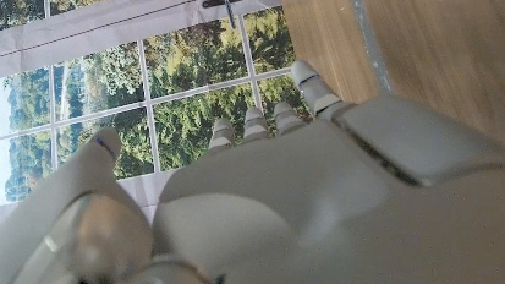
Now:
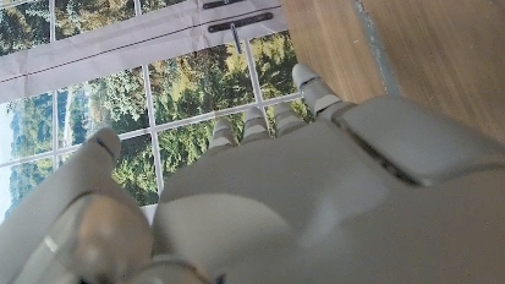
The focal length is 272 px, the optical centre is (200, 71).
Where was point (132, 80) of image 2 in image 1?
[127, 54]
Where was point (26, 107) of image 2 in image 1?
[22, 81]
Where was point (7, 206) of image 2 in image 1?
[7, 176]
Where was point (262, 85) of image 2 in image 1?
[255, 59]
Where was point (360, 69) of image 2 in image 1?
[345, 35]
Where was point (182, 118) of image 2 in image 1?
[177, 91]
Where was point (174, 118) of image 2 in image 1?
[169, 91]
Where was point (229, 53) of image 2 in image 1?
[223, 28]
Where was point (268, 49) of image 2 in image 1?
[261, 24]
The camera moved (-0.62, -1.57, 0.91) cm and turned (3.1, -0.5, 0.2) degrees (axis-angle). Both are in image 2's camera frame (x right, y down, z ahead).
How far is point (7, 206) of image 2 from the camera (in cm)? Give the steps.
Match in image 1: (7, 176)
Lens distortion: small, but non-square pixels can throw off triangulation
Estimated depth ≈ 51.2 cm
